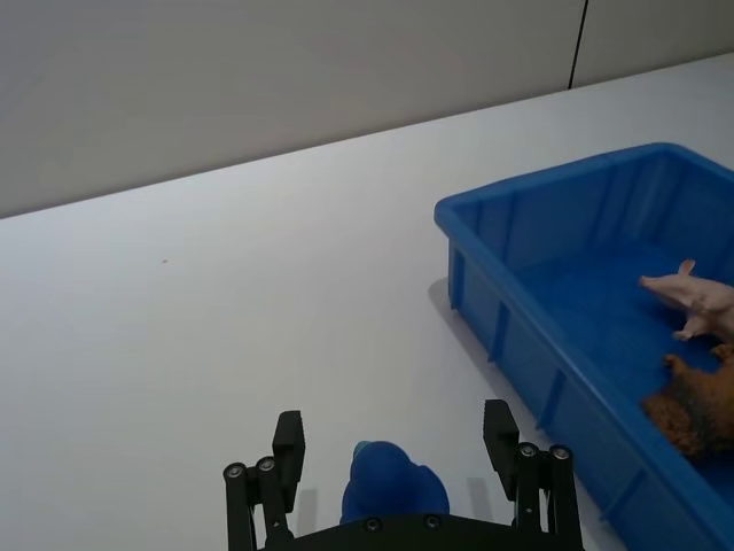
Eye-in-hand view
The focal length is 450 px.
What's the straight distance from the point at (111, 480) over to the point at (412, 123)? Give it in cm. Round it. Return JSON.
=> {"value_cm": 43}
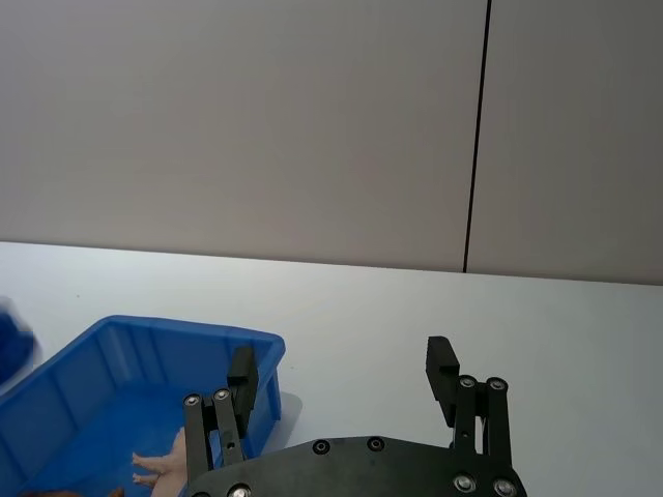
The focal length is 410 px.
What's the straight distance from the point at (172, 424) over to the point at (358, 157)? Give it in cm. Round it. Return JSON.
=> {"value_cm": 35}
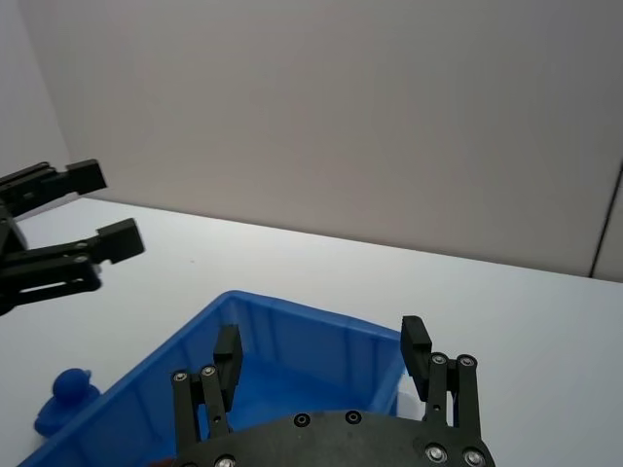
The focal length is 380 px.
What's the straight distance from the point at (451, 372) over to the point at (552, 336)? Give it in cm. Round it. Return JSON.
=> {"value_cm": 30}
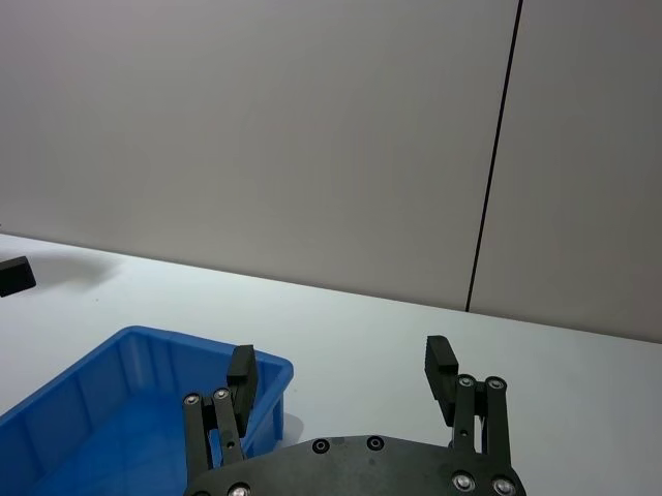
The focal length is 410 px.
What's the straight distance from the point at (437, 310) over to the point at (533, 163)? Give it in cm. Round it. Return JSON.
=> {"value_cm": 22}
